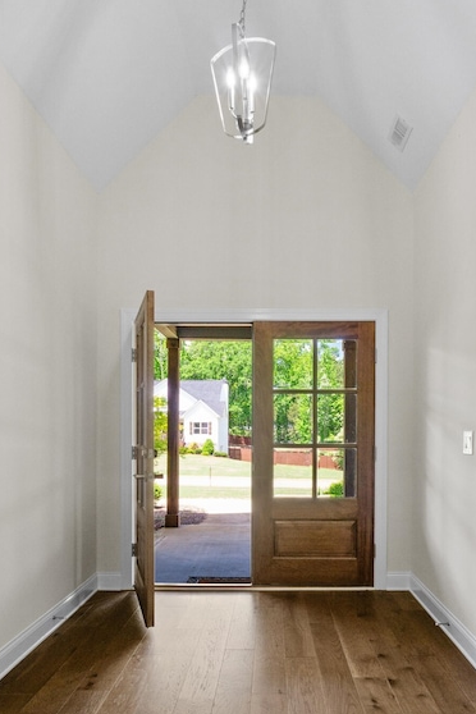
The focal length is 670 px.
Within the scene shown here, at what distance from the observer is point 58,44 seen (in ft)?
11.5

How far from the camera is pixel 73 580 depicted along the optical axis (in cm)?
409

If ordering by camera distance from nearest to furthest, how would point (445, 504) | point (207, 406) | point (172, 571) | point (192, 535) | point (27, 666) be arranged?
point (27, 666) → point (445, 504) → point (172, 571) → point (192, 535) → point (207, 406)

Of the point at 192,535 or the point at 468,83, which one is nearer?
the point at 468,83

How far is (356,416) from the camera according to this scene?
4679mm

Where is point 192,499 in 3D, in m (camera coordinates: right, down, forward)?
(-0.68, 2.15, 9.81)

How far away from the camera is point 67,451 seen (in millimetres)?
4049

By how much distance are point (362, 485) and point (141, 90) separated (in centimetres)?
294

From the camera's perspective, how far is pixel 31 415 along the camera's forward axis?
11.5ft

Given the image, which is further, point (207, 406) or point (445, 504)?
point (207, 406)

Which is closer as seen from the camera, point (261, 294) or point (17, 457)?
point (17, 457)

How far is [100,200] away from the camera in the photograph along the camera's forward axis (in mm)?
4864

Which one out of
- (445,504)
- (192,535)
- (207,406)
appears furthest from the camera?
(207,406)

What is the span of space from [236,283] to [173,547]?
328cm

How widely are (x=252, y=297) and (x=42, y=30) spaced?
207 centimetres

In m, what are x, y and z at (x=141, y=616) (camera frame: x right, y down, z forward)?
(-0.59, 1.59, 3.94)

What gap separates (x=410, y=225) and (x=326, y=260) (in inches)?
24.7

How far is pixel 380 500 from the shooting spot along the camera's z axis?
180 inches

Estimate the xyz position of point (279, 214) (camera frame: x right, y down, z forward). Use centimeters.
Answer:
(29, -98, 482)

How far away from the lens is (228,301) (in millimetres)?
4756

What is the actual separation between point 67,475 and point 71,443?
0.67 feet

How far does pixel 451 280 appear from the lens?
12.5 ft

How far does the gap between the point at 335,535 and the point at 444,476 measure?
3.68ft
